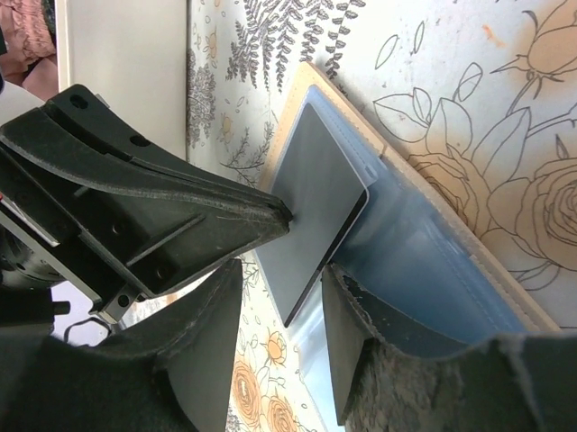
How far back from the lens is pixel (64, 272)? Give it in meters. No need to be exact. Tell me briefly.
Along the camera's viewing axis, pixel (64, 272) is 0.18 meters out.
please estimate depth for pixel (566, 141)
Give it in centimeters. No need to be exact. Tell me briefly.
Pixel (566, 141) sits 9 centimeters from the camera.
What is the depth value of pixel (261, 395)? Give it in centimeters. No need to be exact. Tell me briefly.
The range from the camera to pixel (261, 395) is 22 centimeters.
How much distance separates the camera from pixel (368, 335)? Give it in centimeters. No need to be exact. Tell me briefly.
Pixel (368, 335) has a depth from the camera of 8 centimeters.
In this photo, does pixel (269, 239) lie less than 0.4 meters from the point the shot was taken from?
yep
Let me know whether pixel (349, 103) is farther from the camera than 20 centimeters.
nope
